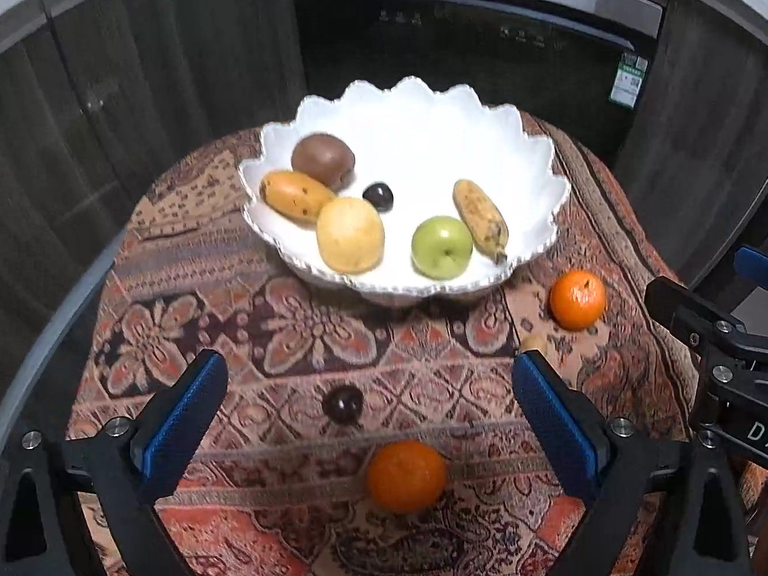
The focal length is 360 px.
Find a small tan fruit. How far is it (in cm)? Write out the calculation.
Location: (349, 228)
Endpoints: (316, 235), (384, 235)
Span in pixels = 384 - 316 = 68 px
Real span ≈ 5.2 cm
Distance = focal length * real span / span in pixels = 360 * 5.2 / 68 = 27.5 cm
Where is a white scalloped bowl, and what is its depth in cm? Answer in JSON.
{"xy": [417, 140], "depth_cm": 38.0}
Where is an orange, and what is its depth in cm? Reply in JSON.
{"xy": [407, 474], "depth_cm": 16.6}
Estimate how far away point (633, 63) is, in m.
0.348
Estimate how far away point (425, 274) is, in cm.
27.0
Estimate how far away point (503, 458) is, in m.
0.193
